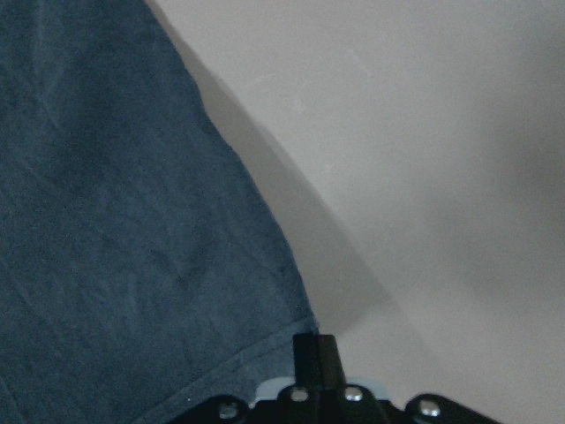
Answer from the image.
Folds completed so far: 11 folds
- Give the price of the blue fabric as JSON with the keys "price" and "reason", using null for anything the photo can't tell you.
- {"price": null, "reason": "The photo can't show what the fabric cost."}
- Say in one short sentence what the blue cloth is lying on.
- The blue cloth is lying on a pale, smooth surface.
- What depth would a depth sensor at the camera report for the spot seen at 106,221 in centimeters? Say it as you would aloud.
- nineteen centimetres
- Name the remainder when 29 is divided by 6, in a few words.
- The remainder is 5
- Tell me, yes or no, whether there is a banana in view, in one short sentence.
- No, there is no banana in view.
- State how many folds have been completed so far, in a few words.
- 11 folds
